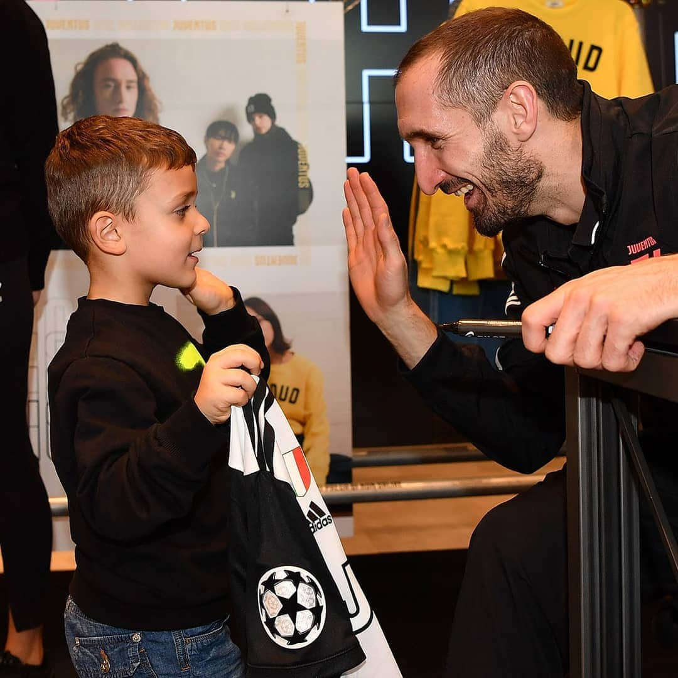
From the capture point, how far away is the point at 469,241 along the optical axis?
288 cm

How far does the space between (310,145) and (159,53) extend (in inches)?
20.3

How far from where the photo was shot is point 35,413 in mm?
2549

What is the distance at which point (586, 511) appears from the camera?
1.06 meters

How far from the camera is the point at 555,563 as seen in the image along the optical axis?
1288 millimetres

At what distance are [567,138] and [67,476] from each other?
1.02 m

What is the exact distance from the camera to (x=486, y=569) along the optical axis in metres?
1.27

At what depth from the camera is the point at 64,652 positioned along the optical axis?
2.13 m

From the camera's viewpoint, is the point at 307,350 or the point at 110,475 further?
the point at 307,350

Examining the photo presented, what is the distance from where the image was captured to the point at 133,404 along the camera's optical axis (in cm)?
117

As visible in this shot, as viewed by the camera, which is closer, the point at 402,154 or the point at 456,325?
the point at 456,325

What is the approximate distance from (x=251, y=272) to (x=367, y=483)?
0.72 meters

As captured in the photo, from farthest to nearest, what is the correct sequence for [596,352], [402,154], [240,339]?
[402,154]
[240,339]
[596,352]

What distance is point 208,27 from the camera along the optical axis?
261 centimetres

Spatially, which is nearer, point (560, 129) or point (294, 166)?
point (560, 129)

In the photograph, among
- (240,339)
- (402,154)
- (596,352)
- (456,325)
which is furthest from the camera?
(402,154)

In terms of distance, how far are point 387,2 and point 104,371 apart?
228 centimetres

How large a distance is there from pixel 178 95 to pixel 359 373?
125 cm

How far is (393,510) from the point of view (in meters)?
3.42

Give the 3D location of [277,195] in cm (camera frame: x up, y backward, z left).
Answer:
(44, -268, 19)

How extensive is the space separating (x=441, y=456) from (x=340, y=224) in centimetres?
83

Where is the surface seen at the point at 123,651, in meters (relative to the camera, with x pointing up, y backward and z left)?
(-0.45, -1.27, 0.31)

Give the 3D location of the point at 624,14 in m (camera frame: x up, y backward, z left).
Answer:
(1.06, -2.87, -0.93)
